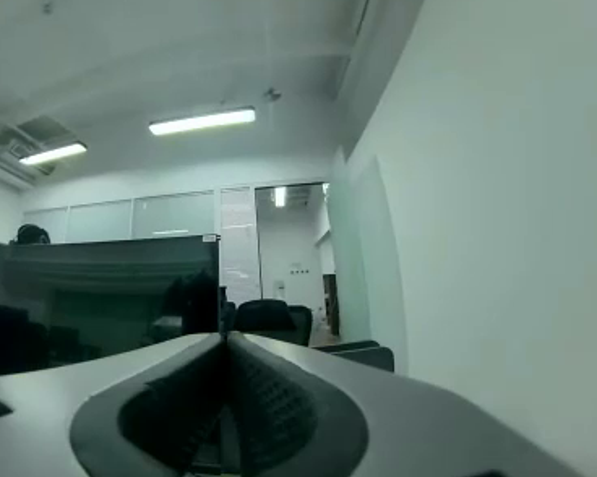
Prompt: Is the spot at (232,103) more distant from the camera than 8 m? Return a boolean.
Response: False

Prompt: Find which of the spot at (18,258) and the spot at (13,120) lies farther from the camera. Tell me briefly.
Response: It's the spot at (13,120).

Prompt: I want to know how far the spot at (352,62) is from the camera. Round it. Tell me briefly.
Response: 2.9 m, roughly.

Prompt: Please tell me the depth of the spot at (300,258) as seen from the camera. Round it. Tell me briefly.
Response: About 3.8 m from the camera.

